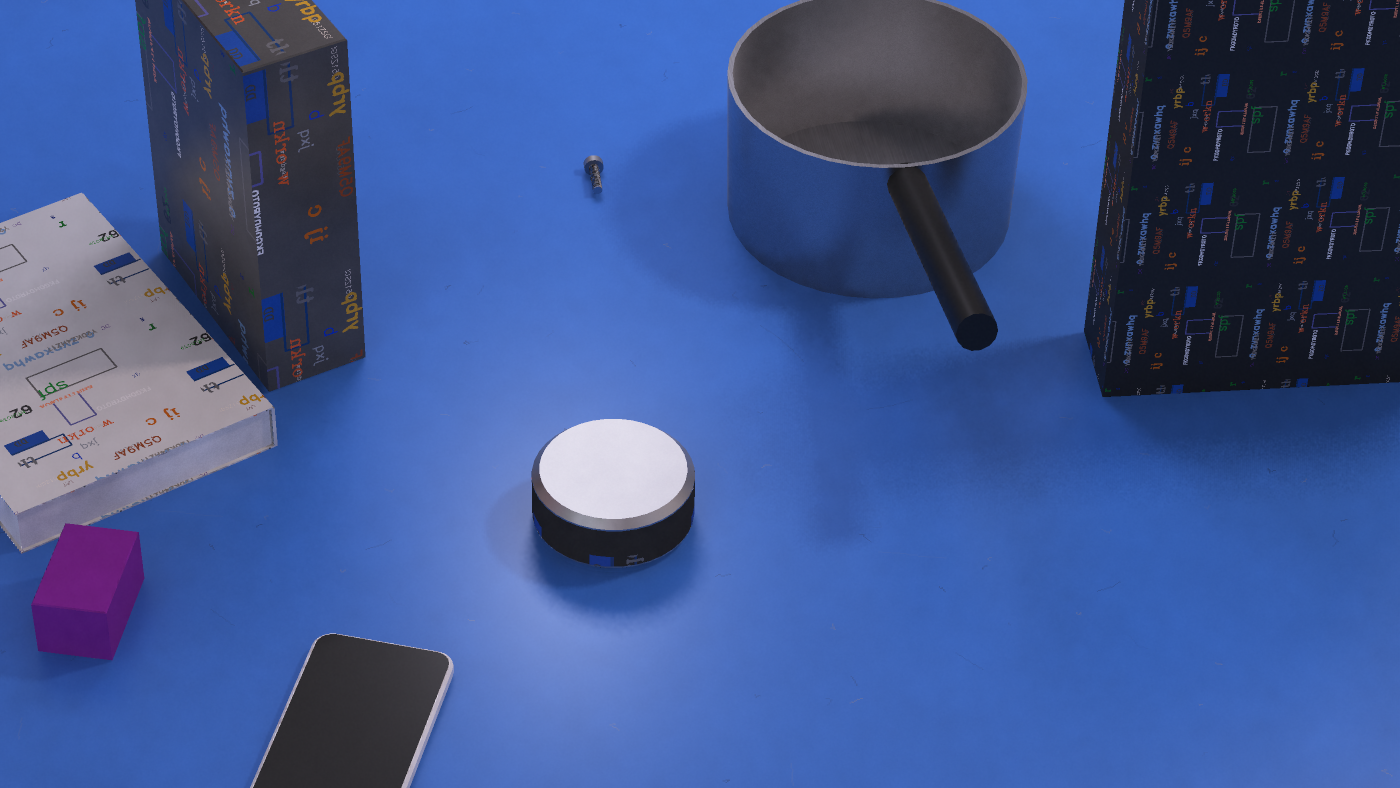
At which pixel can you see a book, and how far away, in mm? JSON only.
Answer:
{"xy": [105, 379], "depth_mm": 1841}

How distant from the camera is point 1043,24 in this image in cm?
215.4

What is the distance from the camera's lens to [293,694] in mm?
1697

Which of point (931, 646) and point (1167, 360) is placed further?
point (1167, 360)

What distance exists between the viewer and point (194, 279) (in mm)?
1929

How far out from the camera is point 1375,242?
6.015 ft

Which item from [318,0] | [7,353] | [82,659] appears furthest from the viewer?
[318,0]

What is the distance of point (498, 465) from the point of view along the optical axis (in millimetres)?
1837

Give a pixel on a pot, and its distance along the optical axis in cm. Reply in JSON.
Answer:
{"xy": [881, 114], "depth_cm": 206.3}

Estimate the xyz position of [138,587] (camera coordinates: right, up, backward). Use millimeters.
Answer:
(-287, -99, -1757)

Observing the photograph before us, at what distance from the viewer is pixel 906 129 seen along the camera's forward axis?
81.19 inches

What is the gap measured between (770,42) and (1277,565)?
444 millimetres

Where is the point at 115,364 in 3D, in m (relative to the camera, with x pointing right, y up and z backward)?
(-0.314, 0.016, -1.850)

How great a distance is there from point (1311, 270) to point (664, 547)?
38.0 centimetres

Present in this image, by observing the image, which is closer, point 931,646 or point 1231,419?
point 931,646

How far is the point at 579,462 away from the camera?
5.868 feet

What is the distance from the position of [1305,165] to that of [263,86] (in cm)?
54.1

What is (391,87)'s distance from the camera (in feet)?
6.858

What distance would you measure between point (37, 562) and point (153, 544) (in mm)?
60
